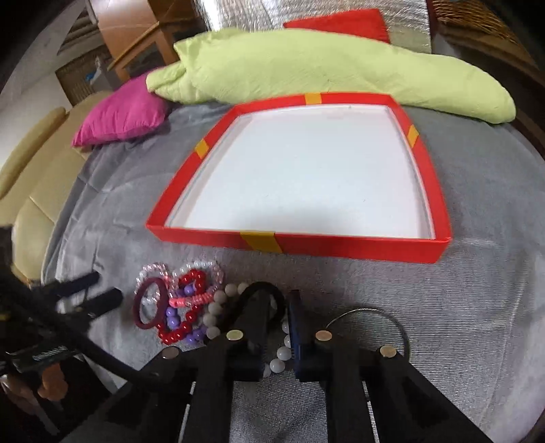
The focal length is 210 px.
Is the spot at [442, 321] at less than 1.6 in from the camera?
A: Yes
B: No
B: No
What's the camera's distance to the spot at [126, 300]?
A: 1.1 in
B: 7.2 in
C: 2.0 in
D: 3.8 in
B: 7.2 in
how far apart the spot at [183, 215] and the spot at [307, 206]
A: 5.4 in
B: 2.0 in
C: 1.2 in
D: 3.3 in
A: 5.4 in
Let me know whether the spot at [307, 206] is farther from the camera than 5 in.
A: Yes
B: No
A: Yes
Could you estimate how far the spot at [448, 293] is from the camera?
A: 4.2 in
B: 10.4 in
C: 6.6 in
A: 4.2 in
